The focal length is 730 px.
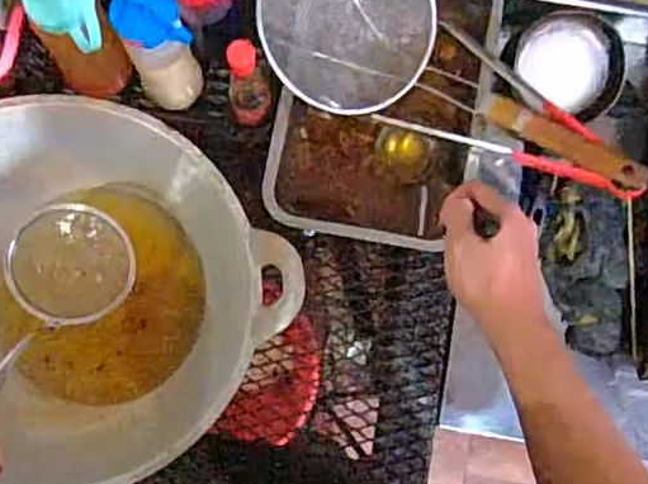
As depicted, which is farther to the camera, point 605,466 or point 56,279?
point 56,279

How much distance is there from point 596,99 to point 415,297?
28.6 centimetres

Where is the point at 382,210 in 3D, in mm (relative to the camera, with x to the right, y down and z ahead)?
(65, -34, 808)

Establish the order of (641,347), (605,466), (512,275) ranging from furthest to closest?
(641,347)
(512,275)
(605,466)

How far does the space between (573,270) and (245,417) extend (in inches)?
14.87

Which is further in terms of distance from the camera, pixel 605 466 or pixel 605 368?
pixel 605 368

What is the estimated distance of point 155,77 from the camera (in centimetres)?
77.8

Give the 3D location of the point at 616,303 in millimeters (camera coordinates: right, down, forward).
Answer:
(304, 64, 759)

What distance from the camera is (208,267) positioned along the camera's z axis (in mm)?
740

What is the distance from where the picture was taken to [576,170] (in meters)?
0.71

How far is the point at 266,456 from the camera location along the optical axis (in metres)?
0.75

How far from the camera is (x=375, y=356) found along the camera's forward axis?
2.550ft

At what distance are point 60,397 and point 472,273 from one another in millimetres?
454

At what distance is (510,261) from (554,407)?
113mm

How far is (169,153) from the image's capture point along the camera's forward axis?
0.74 metres

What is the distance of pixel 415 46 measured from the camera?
79.3 cm

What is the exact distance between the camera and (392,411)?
0.77 metres

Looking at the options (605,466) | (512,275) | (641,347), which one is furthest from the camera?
(641,347)

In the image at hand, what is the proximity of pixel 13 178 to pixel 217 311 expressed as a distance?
0.24m

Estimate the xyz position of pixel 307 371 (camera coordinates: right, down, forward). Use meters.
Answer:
(-0.018, 0.139, 0.773)

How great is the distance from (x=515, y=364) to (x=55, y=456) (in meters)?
0.49

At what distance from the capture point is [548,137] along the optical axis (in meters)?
0.72

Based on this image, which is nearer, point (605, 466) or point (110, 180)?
point (605, 466)
